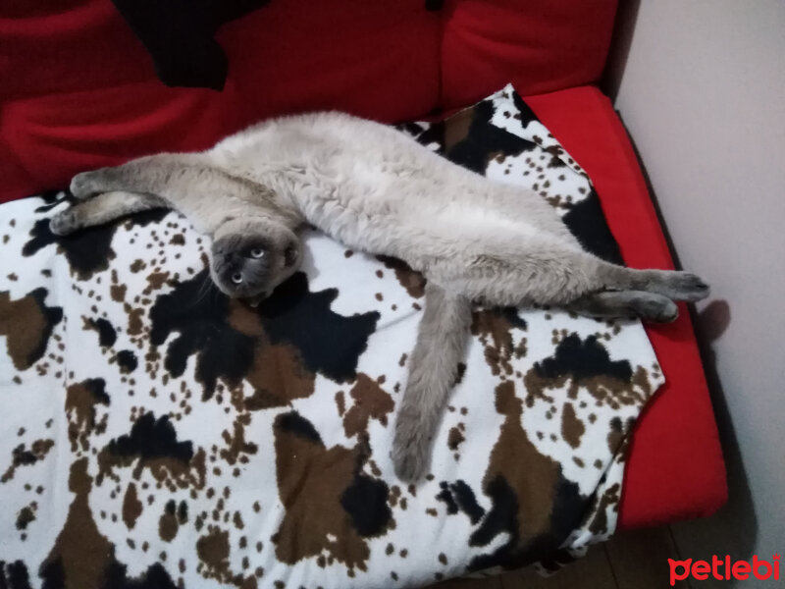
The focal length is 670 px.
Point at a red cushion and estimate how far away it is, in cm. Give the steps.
Location: (683, 401)
Endpoints: (589, 90), (695, 514)
Span in the image = √((695 − 589)² + (514 − 90)²) = 437 px
True span ≈ 60.0 cm
Depth = focal length × true span ÷ span in the image = 670 × 60.0 ÷ 437 = 92.0 cm
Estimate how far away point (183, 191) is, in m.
1.061
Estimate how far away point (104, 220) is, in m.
1.080
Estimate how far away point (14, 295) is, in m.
1.042
